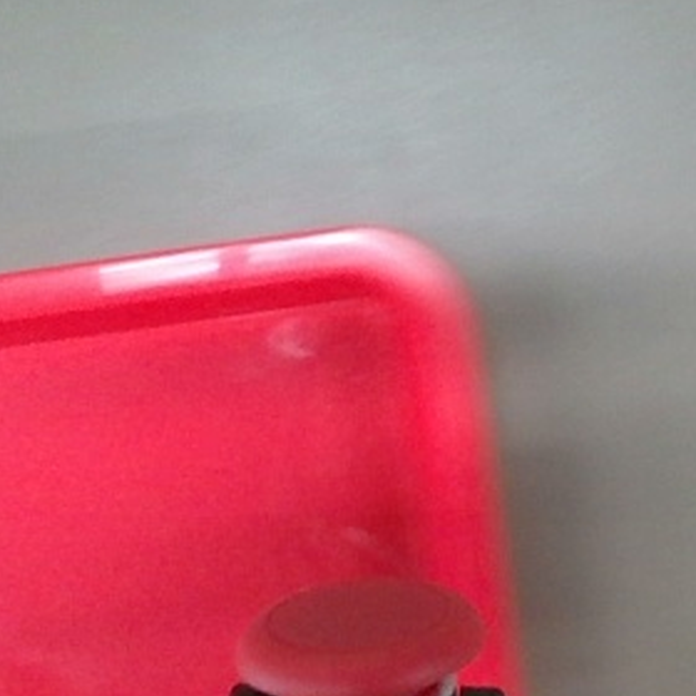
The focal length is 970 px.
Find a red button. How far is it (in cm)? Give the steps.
Pixel: (364, 652)
Opposite edges: (239, 669), (483, 636)
Apparent size = √((483 - 239)² + (669 - 636)²) = 246 px
Actual size ≈ 4.0 cm
Depth = focal length × actual size / apparent size = 970 × 4.0 / 246 = 15.8 cm
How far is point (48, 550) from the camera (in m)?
0.332
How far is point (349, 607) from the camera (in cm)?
17.2
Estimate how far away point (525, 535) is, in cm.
33.9
